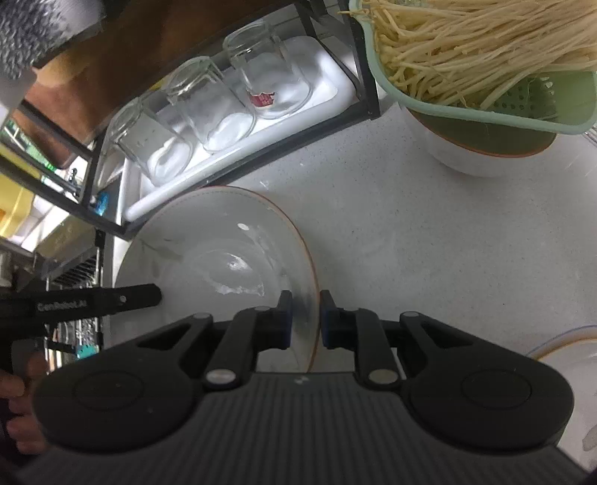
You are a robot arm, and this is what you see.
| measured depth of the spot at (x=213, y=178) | 243 mm |
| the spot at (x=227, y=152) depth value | 235 mm |
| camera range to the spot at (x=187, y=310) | 190 mm |
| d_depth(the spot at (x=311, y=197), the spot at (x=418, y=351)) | 147 mm |
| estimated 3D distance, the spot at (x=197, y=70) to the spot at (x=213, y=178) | 103 mm |
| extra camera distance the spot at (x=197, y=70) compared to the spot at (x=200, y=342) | 132 mm |
